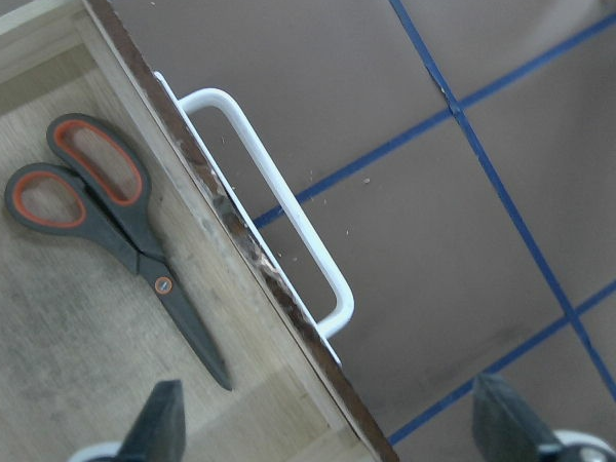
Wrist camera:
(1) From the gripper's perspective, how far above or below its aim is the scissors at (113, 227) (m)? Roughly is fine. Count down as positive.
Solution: -0.04
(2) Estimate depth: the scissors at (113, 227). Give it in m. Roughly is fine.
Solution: 0.29
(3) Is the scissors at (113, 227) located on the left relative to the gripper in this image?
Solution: yep
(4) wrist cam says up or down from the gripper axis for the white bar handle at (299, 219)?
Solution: up
